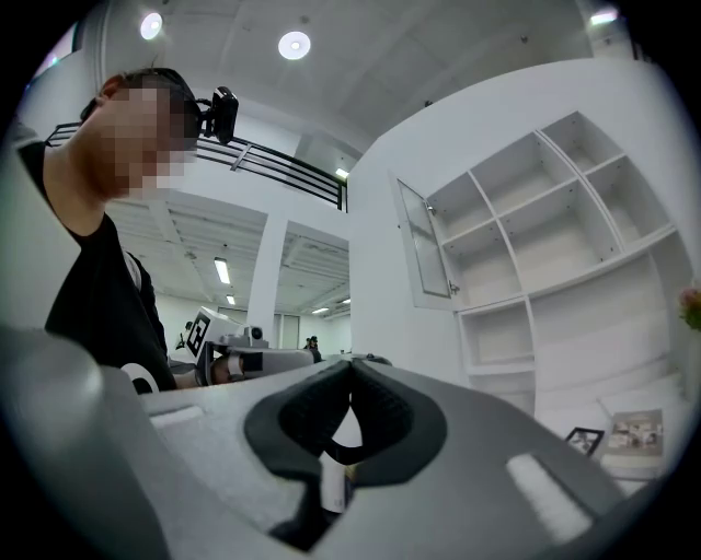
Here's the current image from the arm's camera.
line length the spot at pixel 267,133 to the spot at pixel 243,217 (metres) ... 2.302
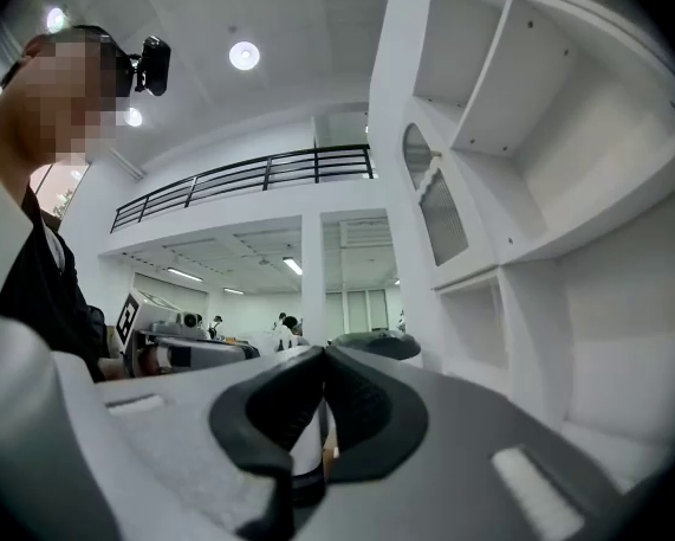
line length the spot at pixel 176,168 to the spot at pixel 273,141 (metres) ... 2.636
